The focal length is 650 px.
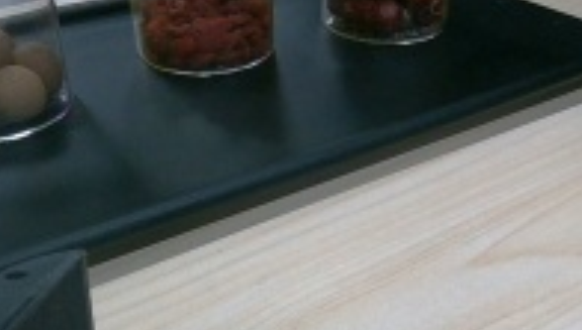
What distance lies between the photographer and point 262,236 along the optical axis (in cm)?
20.9

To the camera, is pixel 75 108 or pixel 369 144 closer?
pixel 369 144

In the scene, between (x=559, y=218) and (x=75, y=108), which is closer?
(x=559, y=218)

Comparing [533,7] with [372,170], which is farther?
[533,7]

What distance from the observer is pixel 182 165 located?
0.231 meters

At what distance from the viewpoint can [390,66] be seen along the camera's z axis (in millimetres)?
304

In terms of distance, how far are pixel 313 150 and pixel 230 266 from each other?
0.063 meters

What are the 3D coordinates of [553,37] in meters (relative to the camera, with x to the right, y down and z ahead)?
(0.135, -0.065, 0.334)

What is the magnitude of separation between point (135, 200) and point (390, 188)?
8.9 centimetres

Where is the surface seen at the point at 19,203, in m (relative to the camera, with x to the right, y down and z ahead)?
(-0.088, 0.013, 0.211)

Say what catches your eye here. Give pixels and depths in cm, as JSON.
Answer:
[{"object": "red crumbly content", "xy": [206, 16], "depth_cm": 28.4}]

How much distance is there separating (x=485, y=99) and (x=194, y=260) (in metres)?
0.137

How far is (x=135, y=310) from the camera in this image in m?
0.180

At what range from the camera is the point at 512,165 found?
0.245 metres

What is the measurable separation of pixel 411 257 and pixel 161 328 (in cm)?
7.9

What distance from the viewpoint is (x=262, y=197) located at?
0.223 meters

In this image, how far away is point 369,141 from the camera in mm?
234

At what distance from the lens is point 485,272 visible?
0.631ft
